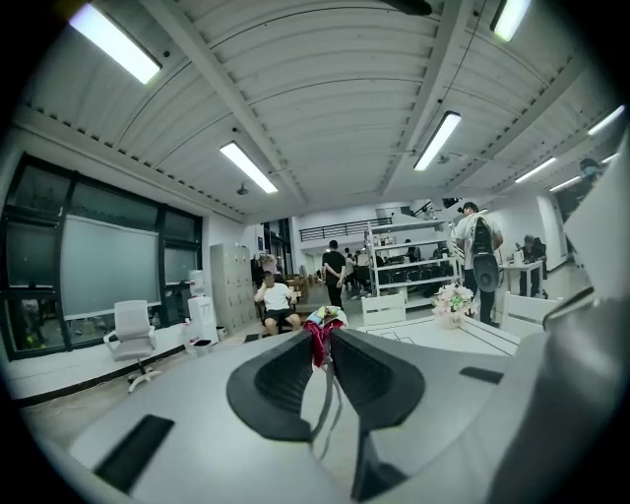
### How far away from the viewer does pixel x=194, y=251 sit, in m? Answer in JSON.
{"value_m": 2.622}

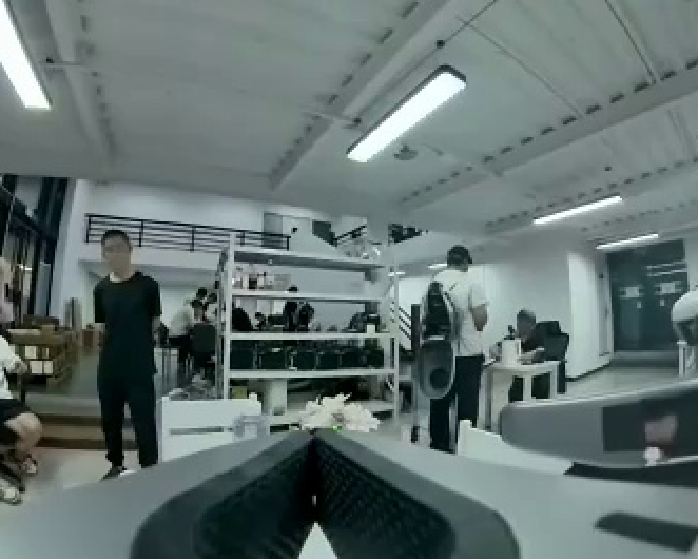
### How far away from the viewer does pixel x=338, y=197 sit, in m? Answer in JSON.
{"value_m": 4.102}

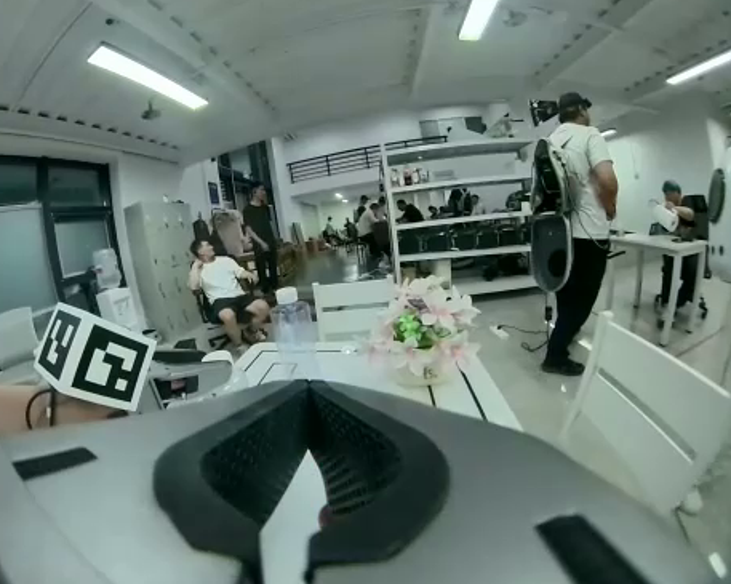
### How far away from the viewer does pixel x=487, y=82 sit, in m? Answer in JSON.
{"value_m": 2.508}

